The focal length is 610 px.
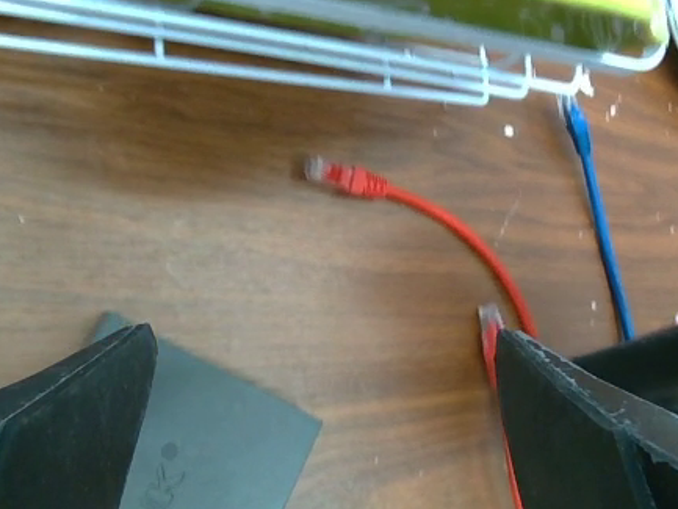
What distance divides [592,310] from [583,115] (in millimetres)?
120

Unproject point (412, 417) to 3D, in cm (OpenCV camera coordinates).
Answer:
(3.7, 8.2, 30.9)

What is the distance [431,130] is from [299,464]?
0.19m

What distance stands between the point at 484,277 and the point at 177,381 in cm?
17.9

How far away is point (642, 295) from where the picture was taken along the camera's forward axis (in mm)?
394

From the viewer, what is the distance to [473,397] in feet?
1.07

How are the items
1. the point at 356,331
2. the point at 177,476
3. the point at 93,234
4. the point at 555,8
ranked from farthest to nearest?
the point at 356,331 → the point at 93,234 → the point at 177,476 → the point at 555,8

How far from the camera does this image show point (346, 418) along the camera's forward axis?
29.3cm

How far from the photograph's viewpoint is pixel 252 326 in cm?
27.8

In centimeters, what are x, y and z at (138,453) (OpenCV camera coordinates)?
(-7.4, 7.3, 22.7)

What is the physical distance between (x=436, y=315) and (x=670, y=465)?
25.2 cm

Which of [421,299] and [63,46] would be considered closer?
[63,46]

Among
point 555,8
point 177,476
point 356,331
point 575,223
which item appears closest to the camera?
point 555,8

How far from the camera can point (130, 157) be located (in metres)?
0.26

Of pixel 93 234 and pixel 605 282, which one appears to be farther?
pixel 605 282

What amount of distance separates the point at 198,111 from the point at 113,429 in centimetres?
18.3

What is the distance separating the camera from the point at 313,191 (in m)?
0.30

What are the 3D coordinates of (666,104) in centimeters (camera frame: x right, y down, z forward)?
(23.6, -10.8, 42.7)

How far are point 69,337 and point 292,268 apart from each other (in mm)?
99

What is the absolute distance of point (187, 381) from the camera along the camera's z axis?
9.34 inches

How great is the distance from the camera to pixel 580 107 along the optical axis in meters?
0.37

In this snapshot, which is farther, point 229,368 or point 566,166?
point 566,166

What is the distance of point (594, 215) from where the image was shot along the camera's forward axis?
1.238 feet
